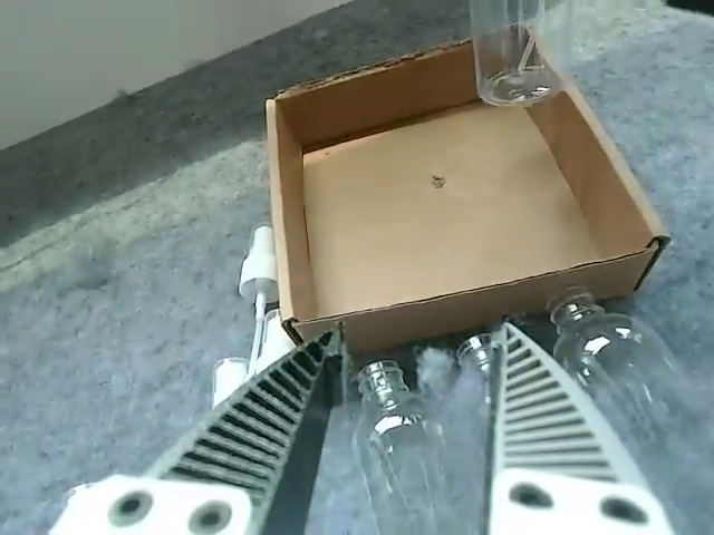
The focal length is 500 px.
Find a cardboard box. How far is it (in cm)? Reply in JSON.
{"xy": [435, 211], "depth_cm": 26.9}
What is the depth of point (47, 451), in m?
0.240
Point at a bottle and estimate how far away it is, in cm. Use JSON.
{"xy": [397, 445], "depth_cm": 20.9}
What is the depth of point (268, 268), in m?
0.249
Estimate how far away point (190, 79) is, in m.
0.393
